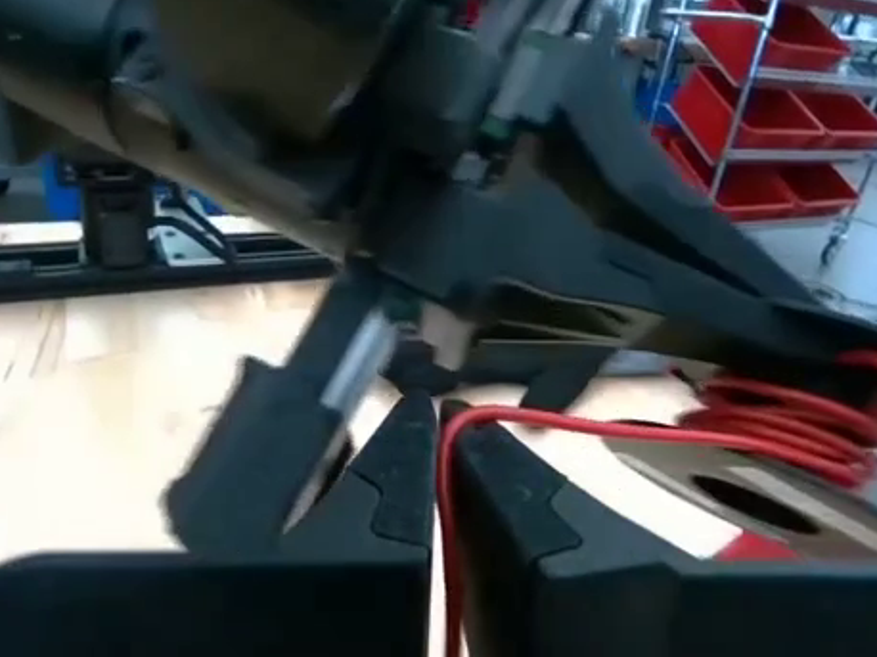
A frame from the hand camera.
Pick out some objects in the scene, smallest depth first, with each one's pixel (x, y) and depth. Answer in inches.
red plastic bin: [705, 102]; 106.0 in
red plastic bin: [816, 190]; 121.0 in

